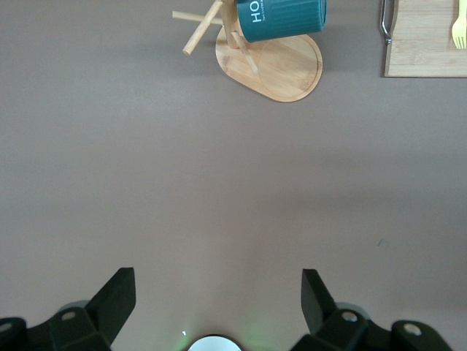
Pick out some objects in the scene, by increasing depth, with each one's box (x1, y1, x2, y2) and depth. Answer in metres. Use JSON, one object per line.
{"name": "teal mug", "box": [237, 0, 327, 42], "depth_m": 0.342}
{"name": "wooden cutting board", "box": [385, 0, 467, 78], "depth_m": 0.543}
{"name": "wooden mug rack", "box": [172, 0, 323, 102], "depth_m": 0.565}

